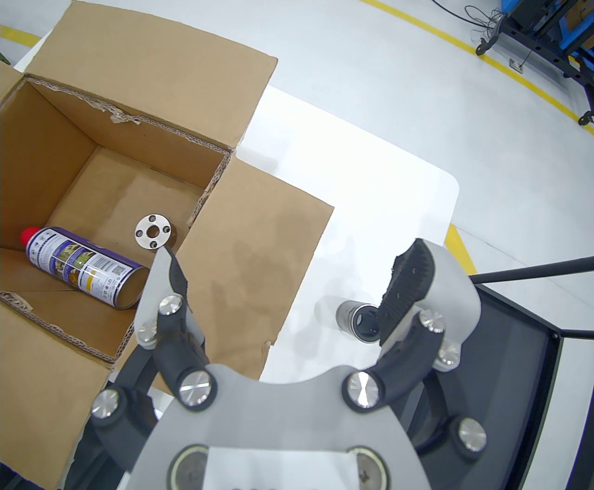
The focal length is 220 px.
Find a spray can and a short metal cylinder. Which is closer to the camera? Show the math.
Spray can: pixel (108, 276), depth ≈ 27.8 cm
Short metal cylinder: pixel (153, 232), depth ≈ 34.3 cm
Depths: 27.8 < 34.3
Answer: spray can
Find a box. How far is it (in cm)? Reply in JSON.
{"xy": [126, 119], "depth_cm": 24.3}
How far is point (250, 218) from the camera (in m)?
0.22
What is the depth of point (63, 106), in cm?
27.7
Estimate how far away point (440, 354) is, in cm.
6.9
